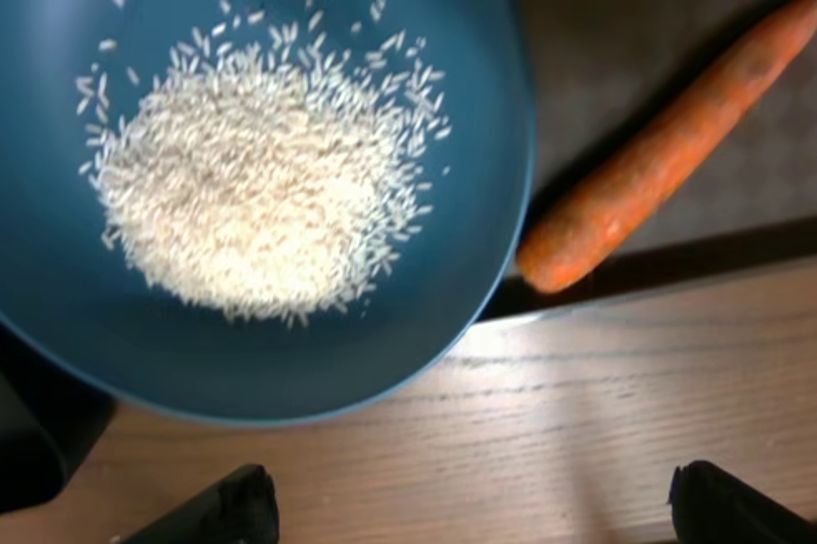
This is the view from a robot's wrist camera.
lateral move to align with the big dark-blue bowl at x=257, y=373 ... Left 8.5cm.
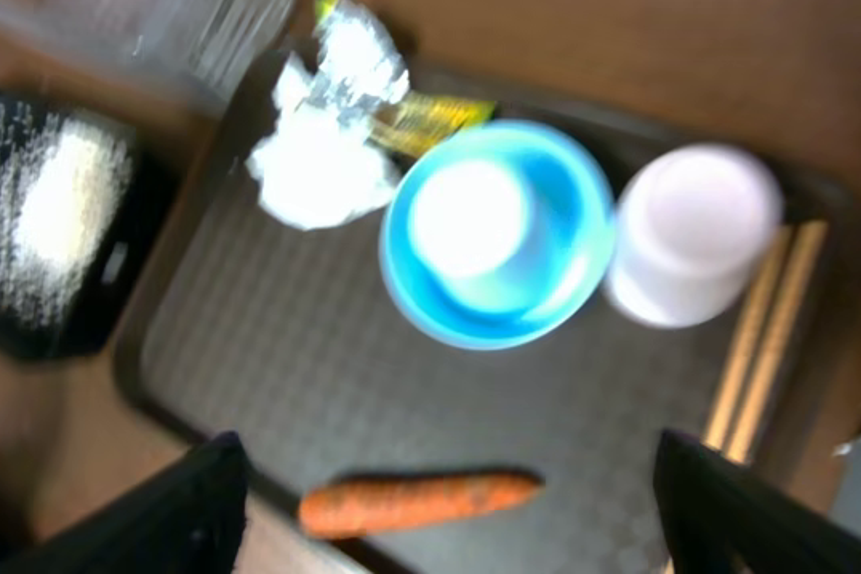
lateral move to align with the carrot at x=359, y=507 ... Left 4.4cm.
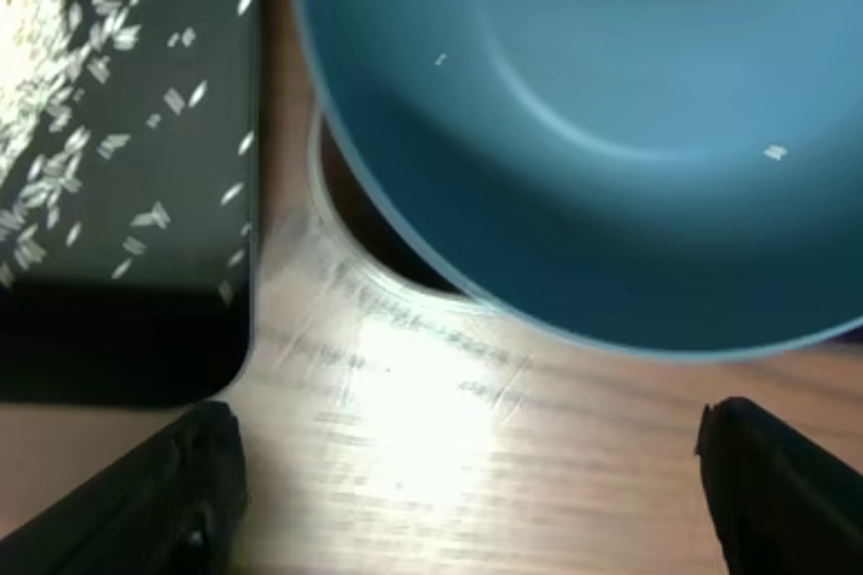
lateral move to align with the black tray at x=83, y=337 ... Left 11.5cm.
